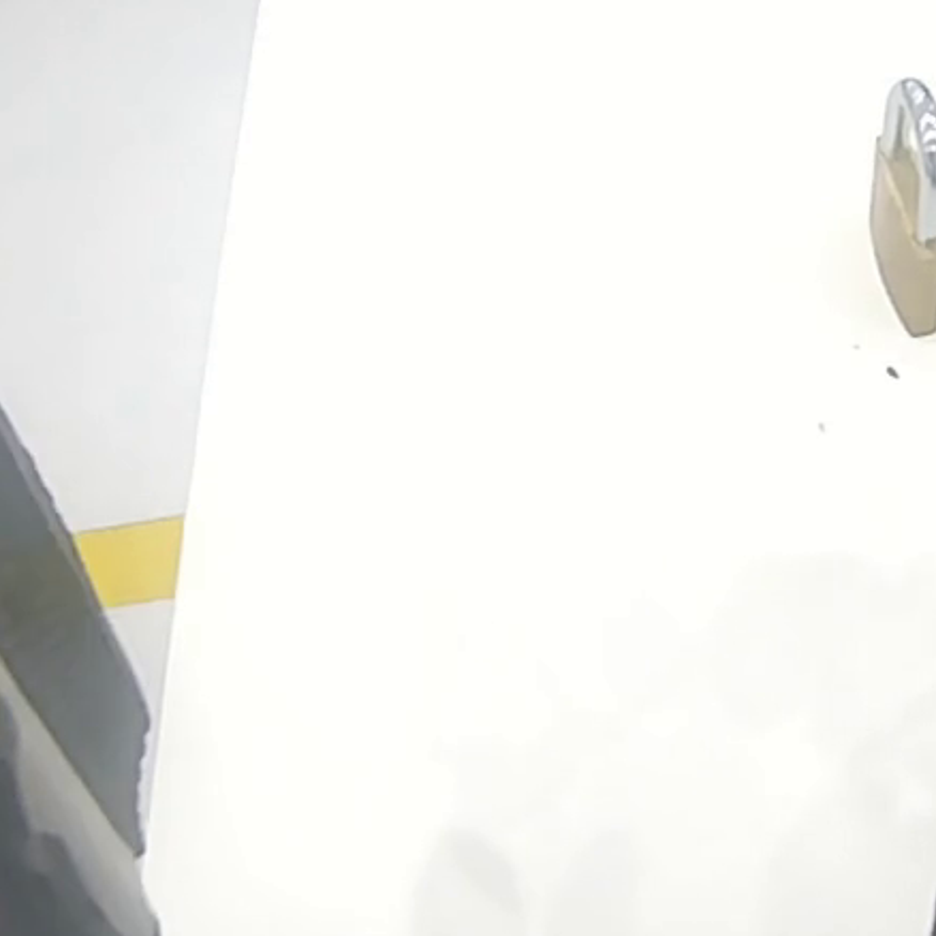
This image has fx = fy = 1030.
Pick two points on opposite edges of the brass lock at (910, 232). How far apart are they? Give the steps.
Real size ≈ 6.8 cm
Opposite edges: (910, 80), (910, 334)
Size in the image = 334 - 80 = 254 px
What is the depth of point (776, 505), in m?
0.26
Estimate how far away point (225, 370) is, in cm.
32.8
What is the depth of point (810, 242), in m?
0.30
